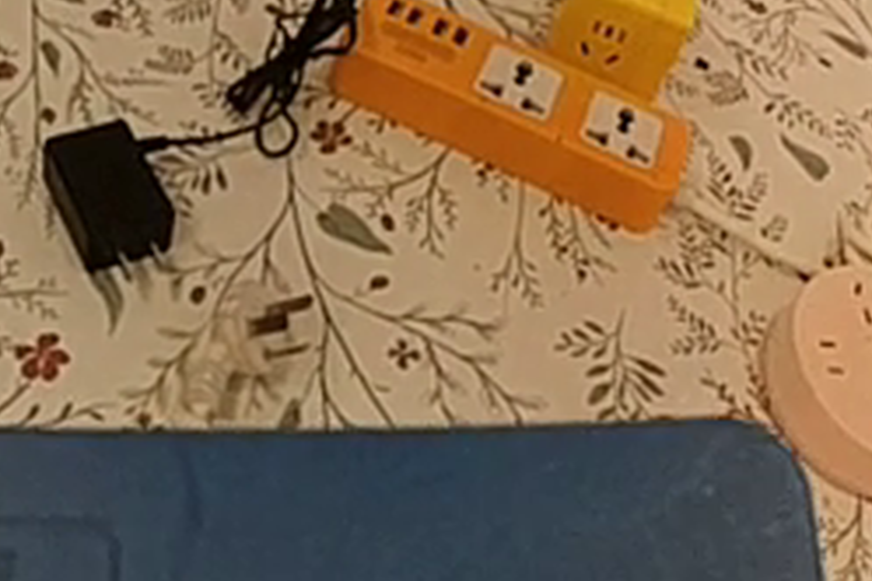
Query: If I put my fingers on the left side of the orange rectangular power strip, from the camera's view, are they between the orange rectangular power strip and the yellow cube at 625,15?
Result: no
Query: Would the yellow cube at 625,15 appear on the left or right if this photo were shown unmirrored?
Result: right
